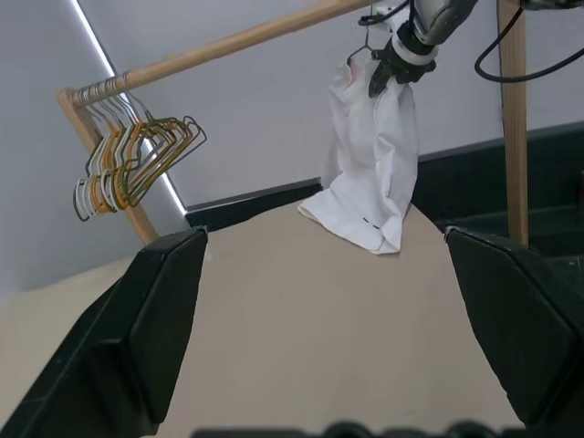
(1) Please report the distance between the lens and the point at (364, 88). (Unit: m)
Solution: 0.55 m
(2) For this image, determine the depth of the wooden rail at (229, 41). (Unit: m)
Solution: 0.58 m
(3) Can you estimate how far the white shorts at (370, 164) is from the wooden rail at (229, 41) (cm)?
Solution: 30 cm
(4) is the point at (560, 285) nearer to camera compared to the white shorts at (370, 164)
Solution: Yes
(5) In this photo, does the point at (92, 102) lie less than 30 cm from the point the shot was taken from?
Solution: No
